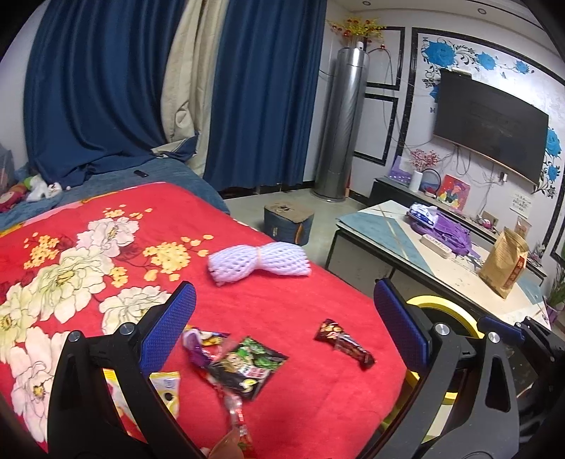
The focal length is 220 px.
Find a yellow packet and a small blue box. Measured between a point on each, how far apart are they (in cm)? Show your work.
Yellow packet: at (166, 388), depth ~ 13.1 cm
Small blue box: at (288, 221), depth ~ 132.8 cm
Gap in the image plane ~ 21.7 cm
Depth gap = 132.8 - 13.1 = 119.7 cm
Distance = sqrt(gap in the image plane**2 + depth gap**2) = sqrt(21.7**2 + 119.7**2) = 121.7 cm
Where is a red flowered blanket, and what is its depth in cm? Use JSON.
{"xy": [300, 310], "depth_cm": 26.8}
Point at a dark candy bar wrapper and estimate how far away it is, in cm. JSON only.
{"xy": [345, 343], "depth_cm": 20.8}
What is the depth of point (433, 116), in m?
1.598
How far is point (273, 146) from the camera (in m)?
2.046
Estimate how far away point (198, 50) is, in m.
1.139
